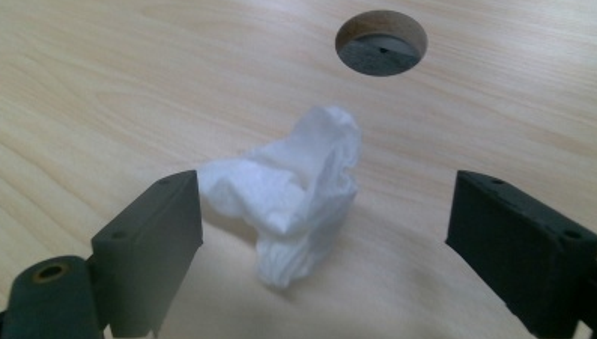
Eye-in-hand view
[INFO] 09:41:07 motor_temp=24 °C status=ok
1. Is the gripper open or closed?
The gripper is open.
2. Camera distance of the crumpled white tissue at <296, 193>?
4.5 inches
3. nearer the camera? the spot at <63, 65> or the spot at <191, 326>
The spot at <191, 326>
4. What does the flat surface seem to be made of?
Light wood or wood laminate
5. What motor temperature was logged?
24 °C
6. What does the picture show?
A crumpled white tissue lies between two dark gripper fingers on a light wood-grain table with a round hole in it.
